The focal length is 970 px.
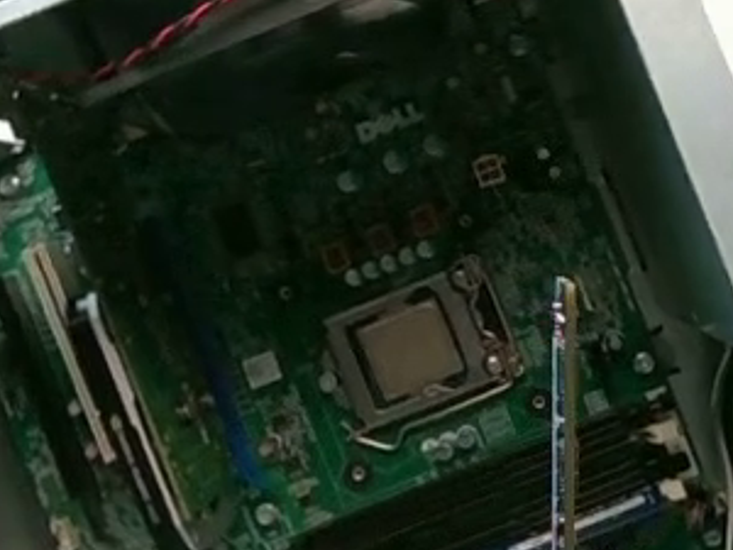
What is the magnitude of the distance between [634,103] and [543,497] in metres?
0.167

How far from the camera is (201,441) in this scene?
0.345m

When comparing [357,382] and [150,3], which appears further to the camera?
[357,382]

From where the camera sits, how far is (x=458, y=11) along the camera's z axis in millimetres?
339

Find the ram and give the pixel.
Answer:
(565, 455)

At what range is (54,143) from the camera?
0.334 m

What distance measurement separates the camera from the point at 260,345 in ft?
1.261

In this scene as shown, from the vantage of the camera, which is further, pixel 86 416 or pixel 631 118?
pixel 86 416

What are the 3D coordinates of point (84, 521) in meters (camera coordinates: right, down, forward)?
(-0.107, 0.095, 0.395)

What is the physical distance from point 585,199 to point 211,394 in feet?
0.524

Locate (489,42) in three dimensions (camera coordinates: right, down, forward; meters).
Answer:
(0.048, -0.089, 0.367)

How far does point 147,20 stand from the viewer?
0.241 meters

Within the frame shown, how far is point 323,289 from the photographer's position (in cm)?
37.9

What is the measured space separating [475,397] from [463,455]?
0.079 ft

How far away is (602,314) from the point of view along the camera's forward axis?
0.365 metres

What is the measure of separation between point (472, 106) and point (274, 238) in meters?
0.091

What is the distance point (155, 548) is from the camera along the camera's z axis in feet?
1.284

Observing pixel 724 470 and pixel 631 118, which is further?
pixel 724 470
